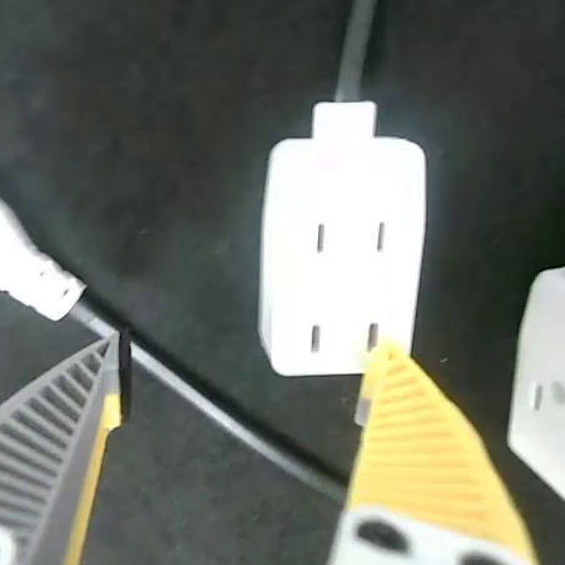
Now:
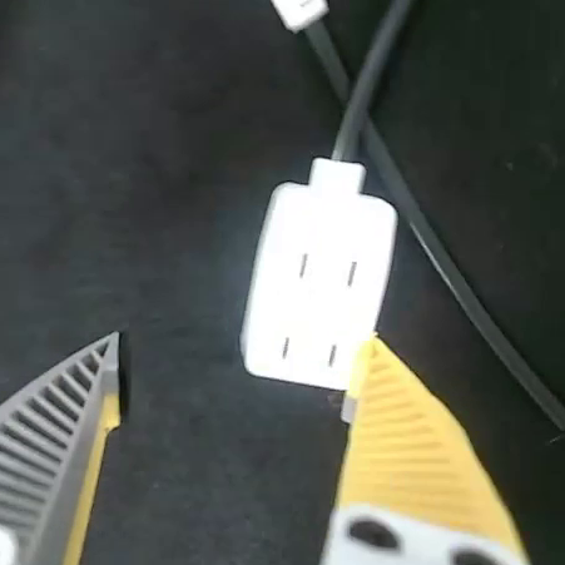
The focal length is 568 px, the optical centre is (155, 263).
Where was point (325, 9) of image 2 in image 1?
[78, 286]
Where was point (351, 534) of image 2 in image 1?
on the gripper
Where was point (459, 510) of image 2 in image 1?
on the gripper
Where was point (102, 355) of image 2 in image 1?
on the gripper
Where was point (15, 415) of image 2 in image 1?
on the gripper
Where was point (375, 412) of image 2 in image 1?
on the gripper
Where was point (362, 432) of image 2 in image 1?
on the gripper
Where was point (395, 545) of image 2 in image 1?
on the gripper
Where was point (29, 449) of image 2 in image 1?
on the gripper
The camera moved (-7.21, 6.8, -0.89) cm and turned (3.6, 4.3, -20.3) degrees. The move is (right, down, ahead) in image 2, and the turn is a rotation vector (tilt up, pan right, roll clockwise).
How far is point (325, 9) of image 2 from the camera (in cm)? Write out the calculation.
Match in image 1: (78, 286)
Lens distortion: small
Without the rotation = (78, 286) rotated by (-3.6, -4.3, 20.3) degrees = (25, 285)
Parallax in x = 25 - 325 = -300 px
Pixels from centre = 25 - 155 = -130 px
Depth = (focal length * move right - pixels from centre * move ahead) / parallax = (568 * (-7.21) - (-130) * (-0.89)) / (-300) = (-4095.28 - 115.7) / (-300) = -4210.98 / (-300) = 14.0 cm
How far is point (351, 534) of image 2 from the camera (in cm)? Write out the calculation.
Match in image 1: it moves with the camera, so can't triangulate
Depth by eye ~ 7.1 cm
